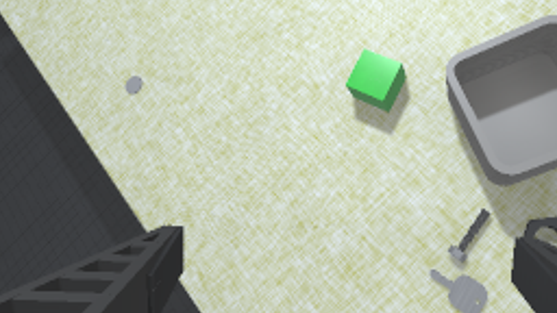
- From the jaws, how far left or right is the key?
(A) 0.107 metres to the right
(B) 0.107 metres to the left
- A
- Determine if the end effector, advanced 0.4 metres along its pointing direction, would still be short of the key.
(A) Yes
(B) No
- B
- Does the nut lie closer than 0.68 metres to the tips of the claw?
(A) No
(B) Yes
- B
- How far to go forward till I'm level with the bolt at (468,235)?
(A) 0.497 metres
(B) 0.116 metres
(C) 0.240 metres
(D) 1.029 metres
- C
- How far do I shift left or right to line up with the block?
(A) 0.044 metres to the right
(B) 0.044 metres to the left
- A
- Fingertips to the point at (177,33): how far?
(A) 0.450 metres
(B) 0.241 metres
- A
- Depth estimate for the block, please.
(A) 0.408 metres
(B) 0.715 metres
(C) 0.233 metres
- A
